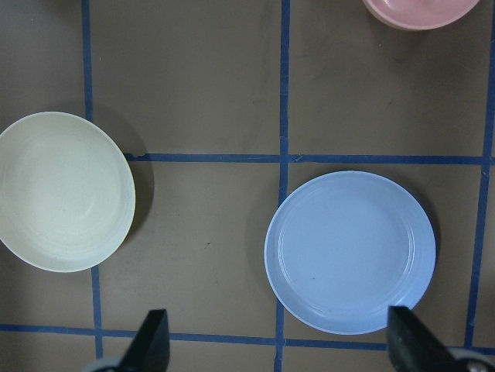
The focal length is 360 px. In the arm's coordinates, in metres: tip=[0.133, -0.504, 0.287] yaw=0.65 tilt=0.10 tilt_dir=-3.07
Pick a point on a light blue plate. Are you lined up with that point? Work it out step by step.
Light blue plate: pixel (349, 243)
Going straight down, the gripper lands at: (278, 220)
Gap right in the image: about 0.088 m
Gap up in the image: about -0.033 m
Image right, in the arm's axes = (cos(yaw), sin(yaw)) = (cos(0.65), sin(0.65)) = (0.796, 0.605)
Image up, in the arm's axes = (-sin(yaw), cos(yaw)) = (-0.605, 0.796)
Move = gap right * image right + gap up * image up = 0.088 * (0.796, 0.605) + (-0.033) * (-0.605, 0.796) = (0.090, 0.027) m
New position = tip + move = (0.133, -0.504) + (0.090, 0.027) = (0.223, -0.477) m
Distance to move = sqrt(0.090^2 + 0.027^2) = 0.094 m
Lined up (within 0.02 m)? 0.094 >= 0.02, so no
